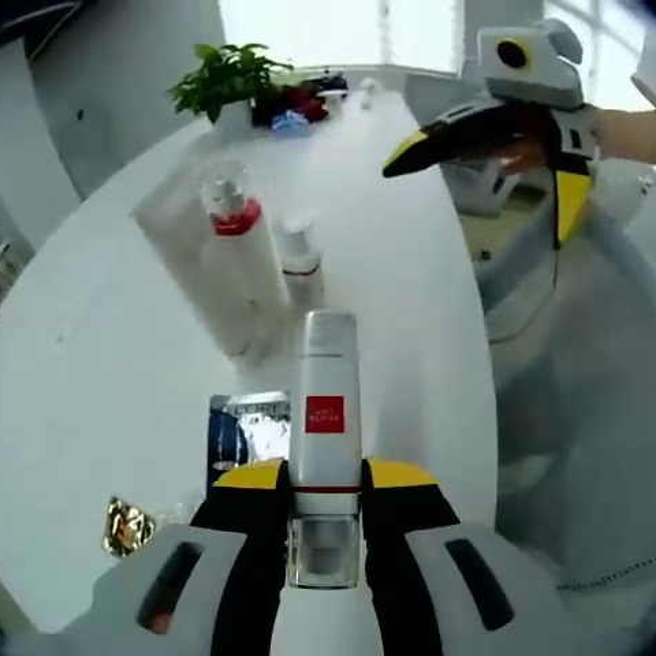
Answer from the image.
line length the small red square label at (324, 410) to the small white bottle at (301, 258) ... 5.3 inches
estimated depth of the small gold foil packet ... 7.4 inches
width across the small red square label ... 0.6 inches
